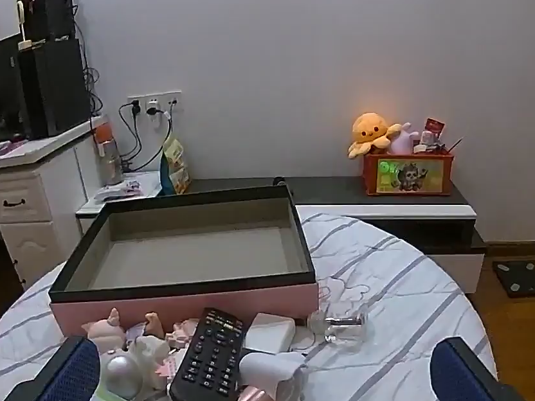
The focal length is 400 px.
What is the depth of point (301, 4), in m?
1.334
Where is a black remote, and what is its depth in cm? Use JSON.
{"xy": [204, 389], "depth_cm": 25.7}
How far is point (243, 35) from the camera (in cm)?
141.5
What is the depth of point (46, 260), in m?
1.356
